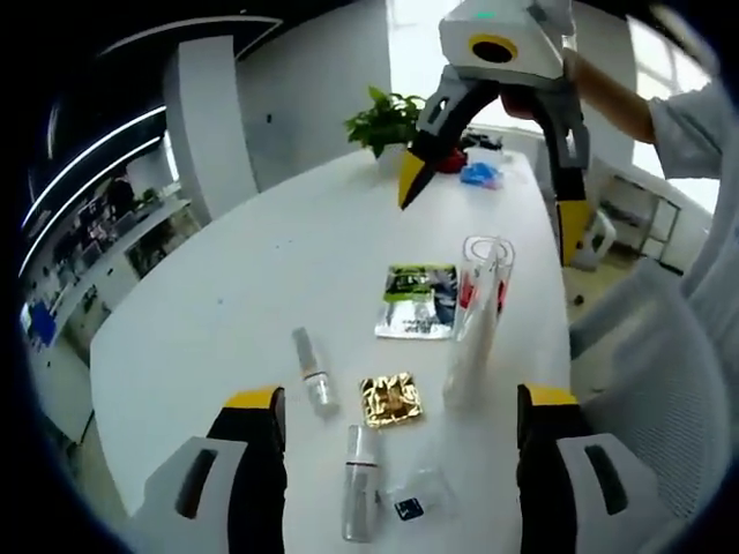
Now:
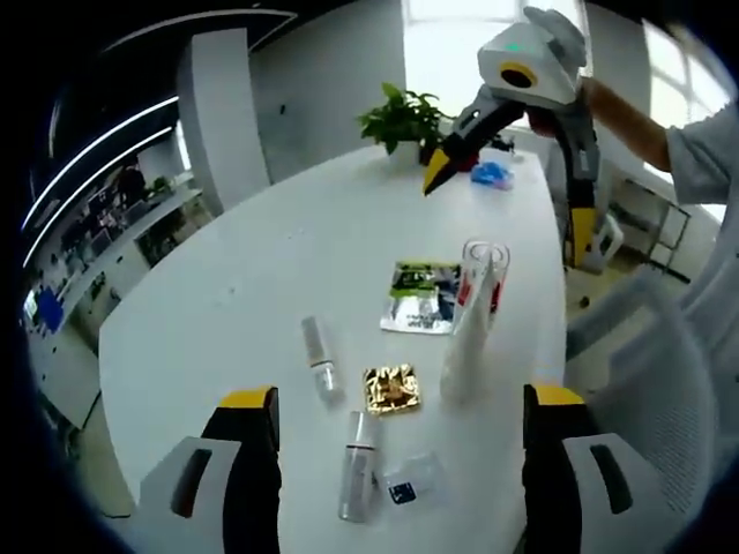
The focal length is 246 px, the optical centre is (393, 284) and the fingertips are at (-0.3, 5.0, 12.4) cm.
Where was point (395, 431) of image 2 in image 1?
[397, 444]
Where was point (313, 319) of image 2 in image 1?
[304, 329]
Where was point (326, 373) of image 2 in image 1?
[319, 385]
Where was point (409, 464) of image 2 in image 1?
[414, 479]
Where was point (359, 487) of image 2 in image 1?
[362, 507]
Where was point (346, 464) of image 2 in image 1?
[347, 483]
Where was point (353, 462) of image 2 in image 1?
[354, 480]
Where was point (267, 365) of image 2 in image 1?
[257, 378]
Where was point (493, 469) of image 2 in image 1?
[503, 477]
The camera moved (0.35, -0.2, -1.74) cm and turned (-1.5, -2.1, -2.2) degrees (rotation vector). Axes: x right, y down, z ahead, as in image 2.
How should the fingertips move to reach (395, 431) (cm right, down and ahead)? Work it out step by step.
Same point in image 1: (397, 444)
Lens distortion: too large to triangulate
Estimated depth: about 23.3 cm
Right of the camera: about 0.2 cm
Down from the camera: about 15.9 cm
From the fingertips = (right, down, depth) - fingertips = (0.2, 15.9, 23.3) - (-0.3, 5.0, 12.4) = (0.5, 10.9, 10.9) cm
Between the fingers? no
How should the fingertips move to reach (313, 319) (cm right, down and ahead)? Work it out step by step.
Same point in image 1: (304, 329)
Lens distortion: small
Without the rotation = (304, 329) rotated by (1.5, 2.1, 2.2) degrees = (313, 319)
Parallax in x = 313 - 313 = 0 px, too small to triangulate
Estimated depth: about 32.6 cm
Right of the camera: about -11.1 cm
Down from the camera: about 4.8 cm
From the fingertips = (right, down, depth) - fingertips = (-11.1, 4.8, 32.6) - (-0.3, 5.0, 12.4) = (-10.8, -0.2, 20.2) cm
Between the fingers? no
